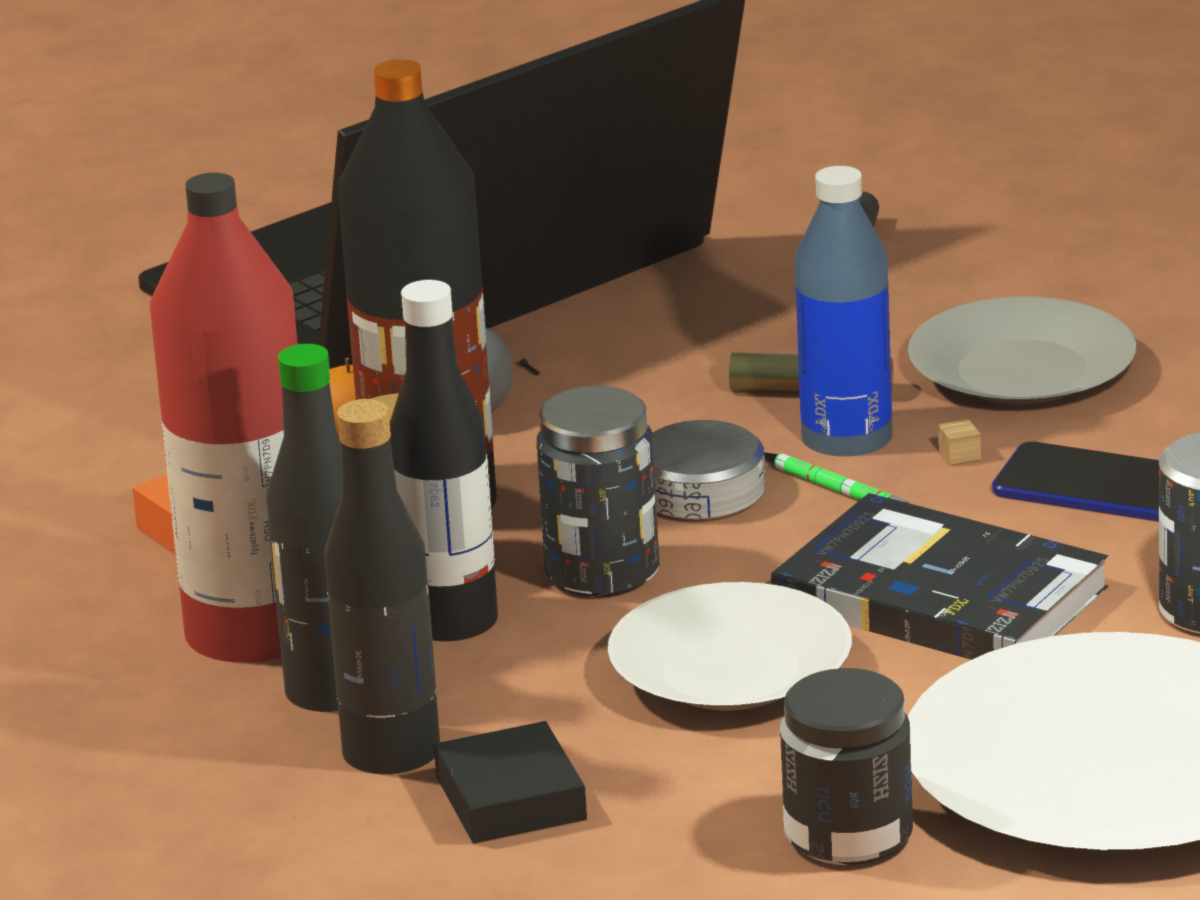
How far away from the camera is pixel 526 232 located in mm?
3452

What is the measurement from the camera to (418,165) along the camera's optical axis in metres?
3.12

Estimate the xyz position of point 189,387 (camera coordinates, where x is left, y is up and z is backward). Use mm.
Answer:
(250, 38, -3004)

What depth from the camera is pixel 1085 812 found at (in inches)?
113.24

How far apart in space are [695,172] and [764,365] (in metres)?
0.23

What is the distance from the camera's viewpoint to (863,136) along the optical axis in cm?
374.6

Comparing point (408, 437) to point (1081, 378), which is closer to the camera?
point (408, 437)

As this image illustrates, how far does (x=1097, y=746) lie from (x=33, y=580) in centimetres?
71.9

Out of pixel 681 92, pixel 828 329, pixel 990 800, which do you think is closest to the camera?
pixel 990 800

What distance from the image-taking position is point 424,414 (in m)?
3.03

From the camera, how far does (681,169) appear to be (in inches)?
138.71

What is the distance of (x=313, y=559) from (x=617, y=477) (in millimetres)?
223

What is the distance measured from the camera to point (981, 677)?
9.813ft

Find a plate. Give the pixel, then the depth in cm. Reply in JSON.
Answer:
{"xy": [728, 643], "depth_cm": 307.1}

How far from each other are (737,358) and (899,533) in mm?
271

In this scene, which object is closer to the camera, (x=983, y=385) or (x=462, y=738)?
(x=462, y=738)

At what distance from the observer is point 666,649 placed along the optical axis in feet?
10.06

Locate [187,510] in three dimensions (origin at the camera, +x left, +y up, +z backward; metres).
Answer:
(0.256, -0.037, -3.052)
